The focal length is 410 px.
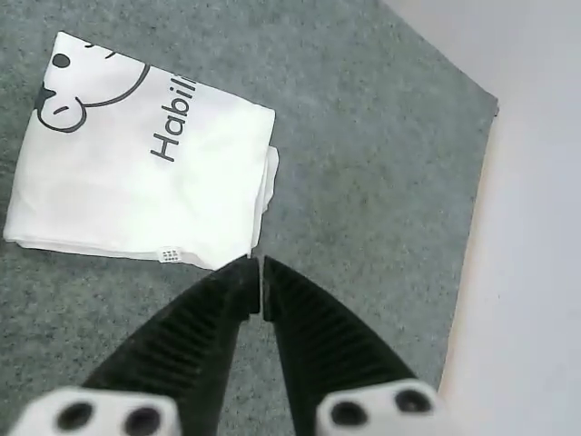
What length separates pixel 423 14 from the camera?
0.477 metres

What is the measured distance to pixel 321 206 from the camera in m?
0.388

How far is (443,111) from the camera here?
18.71 inches

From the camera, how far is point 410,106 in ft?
1.479

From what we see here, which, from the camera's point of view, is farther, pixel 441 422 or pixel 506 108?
pixel 506 108

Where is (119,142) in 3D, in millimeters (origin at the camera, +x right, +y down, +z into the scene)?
(-114, -49, 285)

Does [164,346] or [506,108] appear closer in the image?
[164,346]

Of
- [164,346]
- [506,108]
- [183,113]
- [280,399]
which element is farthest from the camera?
[506,108]

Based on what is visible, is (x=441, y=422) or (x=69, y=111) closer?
(x=441, y=422)

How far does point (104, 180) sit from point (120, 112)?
0.049 metres

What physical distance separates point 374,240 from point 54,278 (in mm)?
283

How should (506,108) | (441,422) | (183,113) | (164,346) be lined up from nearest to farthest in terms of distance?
1. (441,422)
2. (164,346)
3. (183,113)
4. (506,108)

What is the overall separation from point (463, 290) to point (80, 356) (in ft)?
1.294

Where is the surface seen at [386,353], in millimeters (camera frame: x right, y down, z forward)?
(23, 31, 93)

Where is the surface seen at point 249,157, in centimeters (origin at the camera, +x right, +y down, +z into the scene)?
(-2.8, -4.4, 32.3)

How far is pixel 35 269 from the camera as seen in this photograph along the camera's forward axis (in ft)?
0.899

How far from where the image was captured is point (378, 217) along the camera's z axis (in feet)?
1.381

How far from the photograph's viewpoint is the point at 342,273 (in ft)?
1.300

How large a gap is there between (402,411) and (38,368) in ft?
0.908

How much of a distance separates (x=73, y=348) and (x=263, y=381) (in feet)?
0.500

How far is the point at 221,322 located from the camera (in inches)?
4.04

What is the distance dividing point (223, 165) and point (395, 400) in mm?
257

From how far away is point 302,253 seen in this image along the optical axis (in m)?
0.376
